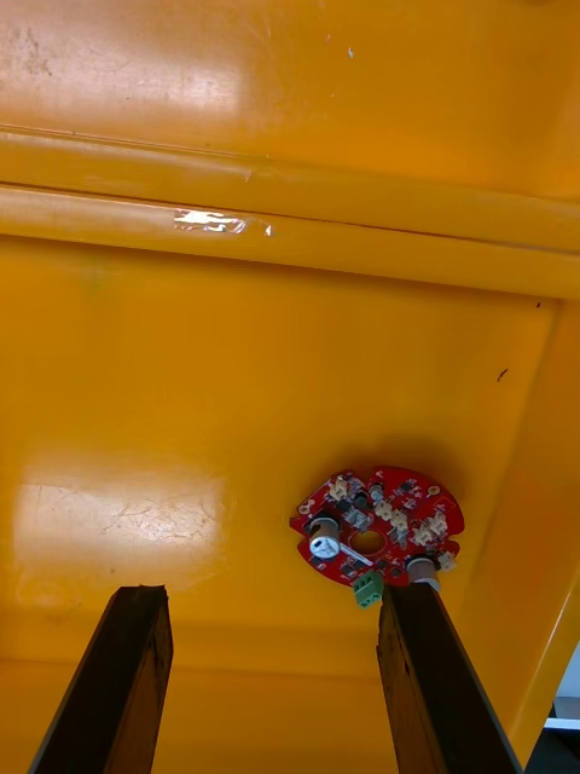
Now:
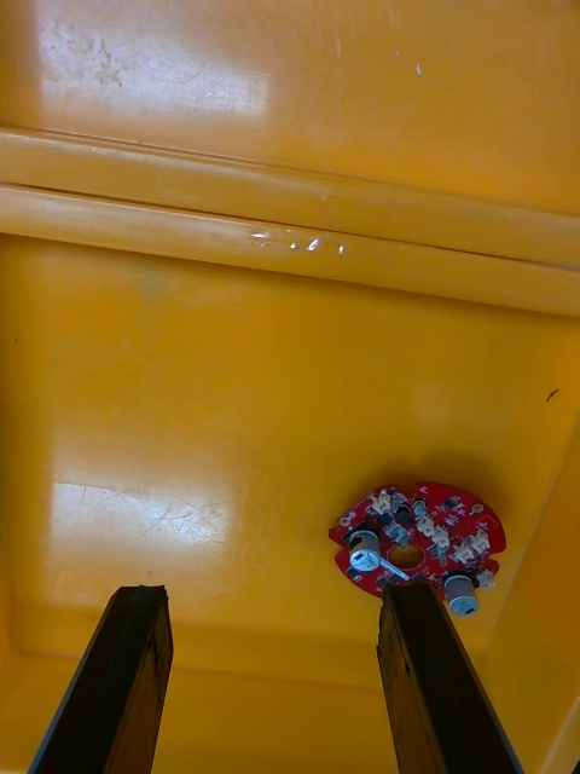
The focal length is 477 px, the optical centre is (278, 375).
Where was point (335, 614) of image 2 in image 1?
[302, 604]
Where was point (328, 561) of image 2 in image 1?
[290, 550]
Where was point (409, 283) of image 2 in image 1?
[338, 263]
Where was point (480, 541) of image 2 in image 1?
[438, 522]
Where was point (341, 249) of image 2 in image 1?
[268, 231]
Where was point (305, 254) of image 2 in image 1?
[232, 237]
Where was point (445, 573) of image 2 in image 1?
[407, 557]
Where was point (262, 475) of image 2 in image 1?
[219, 467]
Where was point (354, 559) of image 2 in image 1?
[314, 546]
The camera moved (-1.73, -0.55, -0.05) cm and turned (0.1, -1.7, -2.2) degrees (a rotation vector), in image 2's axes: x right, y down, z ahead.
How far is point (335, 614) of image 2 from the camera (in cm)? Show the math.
In image 1: (302, 604)
Lens distortion: small
With the camera's turn undone = (302, 604) rotated by (-0.1, 1.7, 2.2) degrees = (307, 606)
Shift in x = 307 - 335 = -28 px
Pixels from centre = 307 - 278 = 29 px
Depth = (focal length * move right - pixels from centre * move ahead) / shift = (477 * (-1.73) - 29 * (-0.05)) / (-28) = (-825.21 - (-1.45)) / (-28) = -823.76 / (-28) = 29.4 cm
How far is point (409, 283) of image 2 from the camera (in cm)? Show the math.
In image 1: (338, 263)
Lens distortion: small
With the camera's turn undone = (338, 263) rotated by (-0.1, 1.7, 2.2) degrees = (357, 266)
Shift in x = 357 - 409 = -52 px
Pixels from centre = 357 - 278 = 79 px
Depth = (focal length * move right - pixels from centre * move ahead) / shift = (477 * (-1.73) - 79 * (-0.05)) / (-52) = (-825.21 - (-3.95)) / (-52) = -821.26 / (-52) = 15.8 cm
